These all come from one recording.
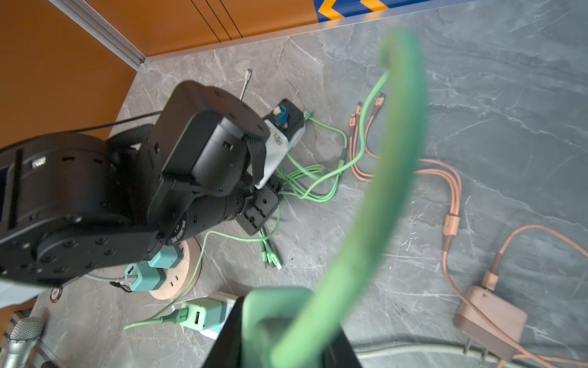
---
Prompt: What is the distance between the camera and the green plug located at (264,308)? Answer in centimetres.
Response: 7.3

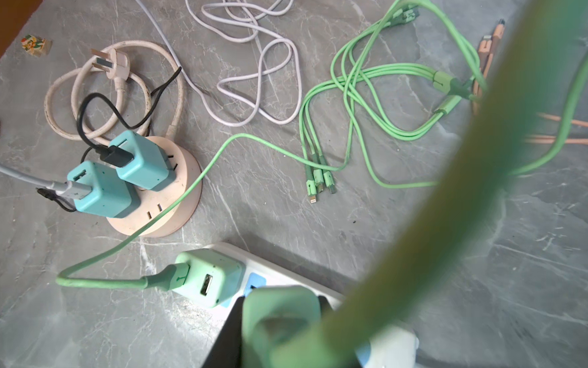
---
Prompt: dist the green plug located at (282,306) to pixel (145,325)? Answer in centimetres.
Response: 23.1

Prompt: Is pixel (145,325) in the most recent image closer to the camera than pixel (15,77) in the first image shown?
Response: yes

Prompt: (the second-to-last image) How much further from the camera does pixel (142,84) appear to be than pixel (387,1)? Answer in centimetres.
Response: 21.3

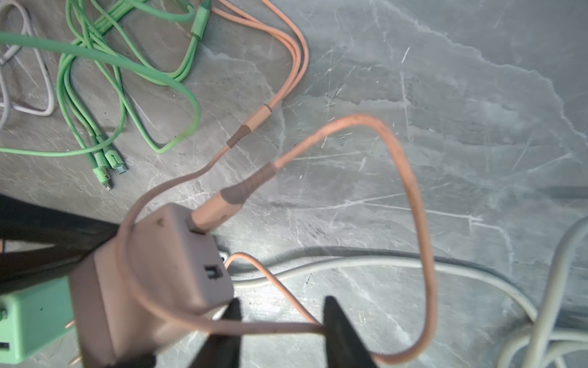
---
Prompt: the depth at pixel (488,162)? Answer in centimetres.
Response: 17.3

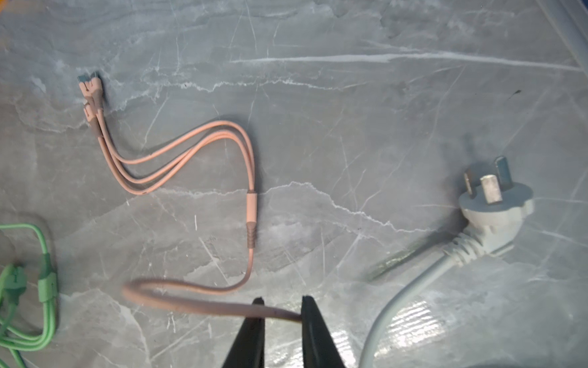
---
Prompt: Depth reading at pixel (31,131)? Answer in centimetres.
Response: 21.6

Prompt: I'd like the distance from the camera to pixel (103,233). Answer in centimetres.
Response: 20.1

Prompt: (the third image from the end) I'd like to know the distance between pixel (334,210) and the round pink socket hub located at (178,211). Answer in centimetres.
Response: 15.6

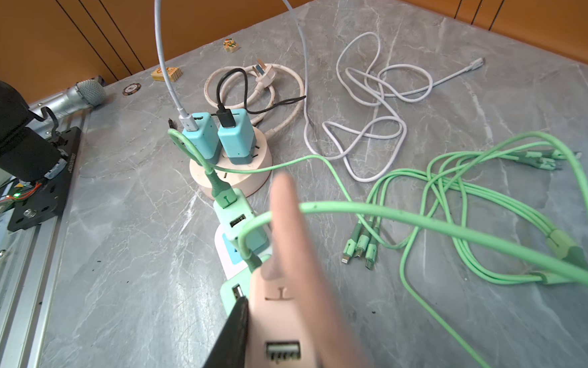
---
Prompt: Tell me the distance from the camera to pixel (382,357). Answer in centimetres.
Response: 17.4

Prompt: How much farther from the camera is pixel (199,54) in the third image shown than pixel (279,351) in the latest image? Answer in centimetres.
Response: 11.9

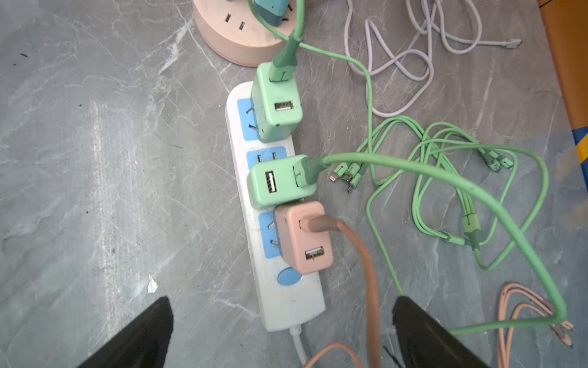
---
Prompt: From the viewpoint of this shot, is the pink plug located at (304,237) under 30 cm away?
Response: yes

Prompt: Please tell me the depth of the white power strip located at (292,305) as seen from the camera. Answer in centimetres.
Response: 18.0

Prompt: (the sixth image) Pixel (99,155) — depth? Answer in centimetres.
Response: 17.4

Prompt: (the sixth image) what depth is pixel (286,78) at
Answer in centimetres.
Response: 13.7

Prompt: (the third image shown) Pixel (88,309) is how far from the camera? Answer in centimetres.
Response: 7.2

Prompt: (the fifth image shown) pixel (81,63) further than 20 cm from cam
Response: yes

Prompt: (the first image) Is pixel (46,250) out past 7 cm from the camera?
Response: yes

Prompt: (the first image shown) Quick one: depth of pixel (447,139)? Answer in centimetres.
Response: 30.7

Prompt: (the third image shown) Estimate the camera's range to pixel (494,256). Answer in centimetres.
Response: 17.5

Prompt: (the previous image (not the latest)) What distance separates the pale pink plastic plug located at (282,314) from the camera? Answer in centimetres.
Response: 7.9

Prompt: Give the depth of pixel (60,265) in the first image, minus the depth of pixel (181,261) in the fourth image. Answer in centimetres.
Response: -6.8

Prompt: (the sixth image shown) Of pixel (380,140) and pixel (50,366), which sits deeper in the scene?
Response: pixel (380,140)

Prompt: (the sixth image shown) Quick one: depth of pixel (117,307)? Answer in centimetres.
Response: 16.8

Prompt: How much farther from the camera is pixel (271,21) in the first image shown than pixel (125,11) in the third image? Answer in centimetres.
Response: 31.6

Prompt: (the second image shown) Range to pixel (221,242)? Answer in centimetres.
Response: 22.1

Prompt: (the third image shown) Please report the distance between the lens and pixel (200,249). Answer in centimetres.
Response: 8.3

